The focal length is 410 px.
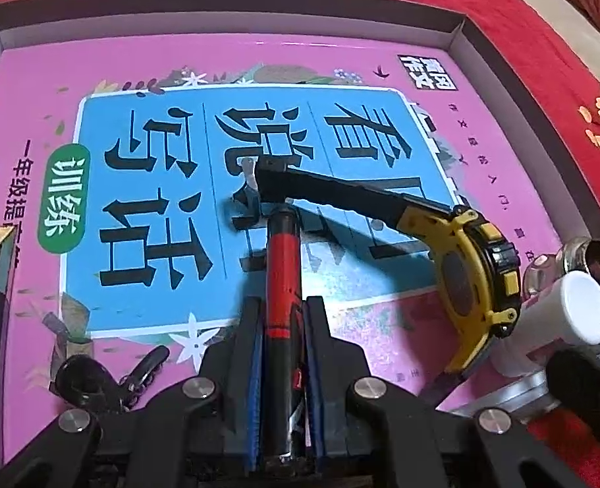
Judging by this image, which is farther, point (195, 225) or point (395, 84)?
point (395, 84)

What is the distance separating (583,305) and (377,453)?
0.288ft

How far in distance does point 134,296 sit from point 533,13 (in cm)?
49.6

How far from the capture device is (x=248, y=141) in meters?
0.167

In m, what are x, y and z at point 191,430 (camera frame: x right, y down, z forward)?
(-0.021, 0.038, 0.074)

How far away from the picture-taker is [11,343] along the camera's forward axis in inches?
4.24

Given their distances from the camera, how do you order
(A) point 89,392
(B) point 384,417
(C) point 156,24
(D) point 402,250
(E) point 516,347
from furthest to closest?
(C) point 156,24 > (D) point 402,250 > (E) point 516,347 > (A) point 89,392 > (B) point 384,417

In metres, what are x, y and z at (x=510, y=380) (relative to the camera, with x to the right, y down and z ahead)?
(0.083, 0.056, 0.140)

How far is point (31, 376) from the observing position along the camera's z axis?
0.105 m

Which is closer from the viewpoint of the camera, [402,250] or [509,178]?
[402,250]

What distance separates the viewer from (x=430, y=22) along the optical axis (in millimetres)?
227

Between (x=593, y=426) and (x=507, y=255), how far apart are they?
61 millimetres

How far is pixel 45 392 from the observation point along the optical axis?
10.4 centimetres

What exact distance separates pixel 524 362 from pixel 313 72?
0.170 m

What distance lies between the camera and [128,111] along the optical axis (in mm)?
162

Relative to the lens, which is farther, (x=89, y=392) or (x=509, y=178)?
(x=509, y=178)

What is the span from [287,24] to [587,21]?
0.607 m

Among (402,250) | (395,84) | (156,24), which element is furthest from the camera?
(395,84)

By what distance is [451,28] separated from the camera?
232mm

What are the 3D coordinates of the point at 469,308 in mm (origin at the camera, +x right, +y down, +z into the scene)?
(56, 22, 125)

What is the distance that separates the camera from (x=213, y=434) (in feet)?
0.241

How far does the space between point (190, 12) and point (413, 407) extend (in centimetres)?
21.2

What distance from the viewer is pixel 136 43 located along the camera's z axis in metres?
0.184
